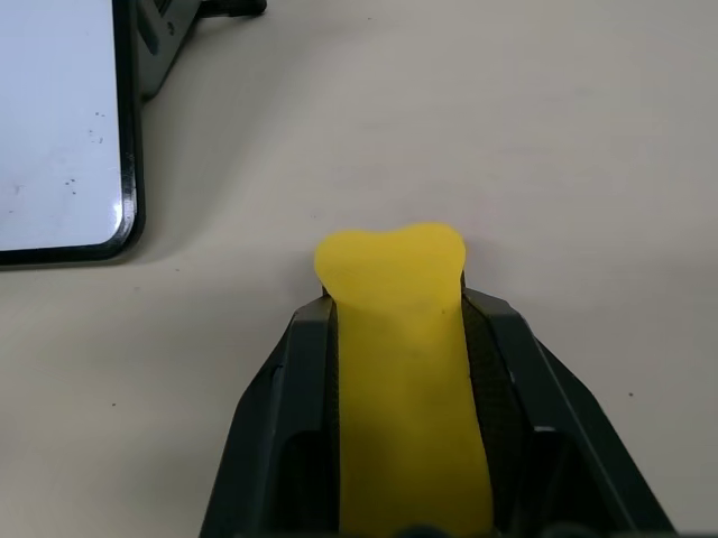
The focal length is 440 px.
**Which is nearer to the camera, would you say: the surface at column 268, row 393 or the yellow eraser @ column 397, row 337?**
surface at column 268, row 393

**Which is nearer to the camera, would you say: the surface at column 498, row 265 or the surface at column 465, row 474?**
surface at column 465, row 474

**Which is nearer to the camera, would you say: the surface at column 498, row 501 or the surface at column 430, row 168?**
surface at column 498, row 501

